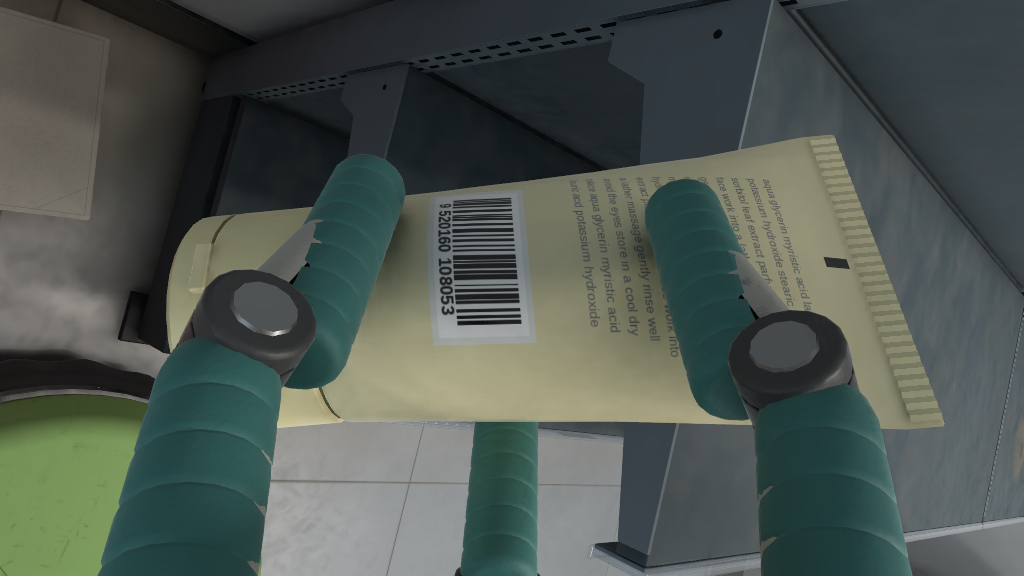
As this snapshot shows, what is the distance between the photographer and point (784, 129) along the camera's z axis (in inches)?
17.14

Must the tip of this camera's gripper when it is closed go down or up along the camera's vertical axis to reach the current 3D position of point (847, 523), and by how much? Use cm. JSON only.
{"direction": "down", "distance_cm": 2.0}

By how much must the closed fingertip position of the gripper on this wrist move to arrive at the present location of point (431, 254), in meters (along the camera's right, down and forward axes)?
(-0.016, -0.009, -0.006)

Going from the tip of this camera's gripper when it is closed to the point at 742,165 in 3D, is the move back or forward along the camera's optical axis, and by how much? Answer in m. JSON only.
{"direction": "forward", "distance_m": 0.020}

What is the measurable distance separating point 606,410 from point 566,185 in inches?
1.82

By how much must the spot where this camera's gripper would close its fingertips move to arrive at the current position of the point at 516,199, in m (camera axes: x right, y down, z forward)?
(0.000, -0.020, 0.005)

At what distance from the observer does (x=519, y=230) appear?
0.421ft

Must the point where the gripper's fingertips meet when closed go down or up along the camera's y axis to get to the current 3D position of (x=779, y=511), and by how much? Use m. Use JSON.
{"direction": "down", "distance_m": 0.020}

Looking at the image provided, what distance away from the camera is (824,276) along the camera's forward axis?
0.14m

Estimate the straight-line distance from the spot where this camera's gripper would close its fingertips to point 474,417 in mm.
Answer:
23

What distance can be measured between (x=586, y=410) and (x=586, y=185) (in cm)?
4.6

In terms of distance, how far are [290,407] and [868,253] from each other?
119 millimetres

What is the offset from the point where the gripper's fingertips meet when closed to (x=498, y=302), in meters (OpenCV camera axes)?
(-0.004, 0.000, -0.008)

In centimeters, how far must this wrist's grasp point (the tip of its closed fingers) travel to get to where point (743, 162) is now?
6.2

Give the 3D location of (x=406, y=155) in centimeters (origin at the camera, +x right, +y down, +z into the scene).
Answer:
(-10.5, -13.2, 68.2)

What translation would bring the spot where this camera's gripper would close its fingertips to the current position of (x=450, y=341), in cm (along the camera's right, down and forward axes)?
(-1.2, 0.7, -0.9)

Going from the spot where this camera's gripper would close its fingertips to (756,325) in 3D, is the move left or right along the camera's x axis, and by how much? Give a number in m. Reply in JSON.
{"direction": "right", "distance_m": 0.030}

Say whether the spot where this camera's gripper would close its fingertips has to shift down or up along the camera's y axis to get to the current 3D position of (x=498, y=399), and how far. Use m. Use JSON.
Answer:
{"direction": "down", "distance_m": 0.018}

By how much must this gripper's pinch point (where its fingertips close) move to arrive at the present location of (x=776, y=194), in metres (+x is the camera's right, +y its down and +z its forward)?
(0.055, -0.023, 0.016)

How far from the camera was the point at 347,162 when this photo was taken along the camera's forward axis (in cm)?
12.1
